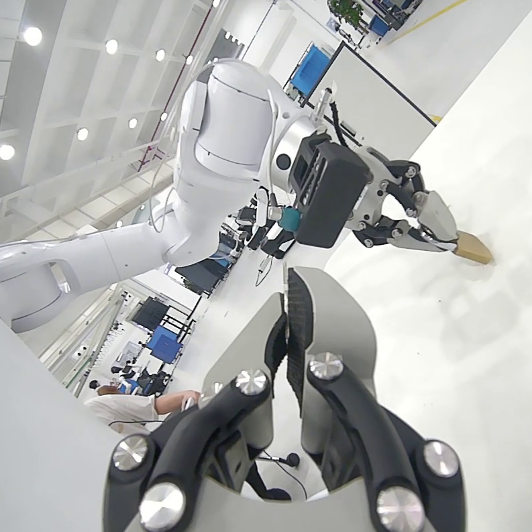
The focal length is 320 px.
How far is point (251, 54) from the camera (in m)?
5.713
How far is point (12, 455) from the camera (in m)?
0.285
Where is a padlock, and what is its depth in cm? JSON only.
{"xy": [474, 247], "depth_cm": 29.3}
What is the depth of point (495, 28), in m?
2.338
